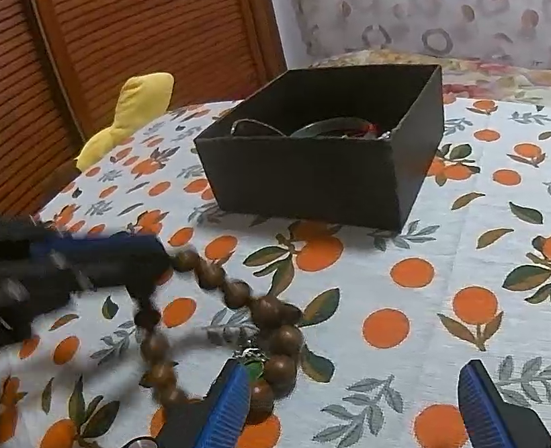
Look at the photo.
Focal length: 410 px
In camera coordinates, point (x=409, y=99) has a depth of 29 centimetres.
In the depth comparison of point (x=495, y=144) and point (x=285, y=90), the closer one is point (x=495, y=144).
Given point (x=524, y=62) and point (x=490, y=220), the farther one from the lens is point (x=524, y=62).
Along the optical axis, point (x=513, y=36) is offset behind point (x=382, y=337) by 146 centimetres.
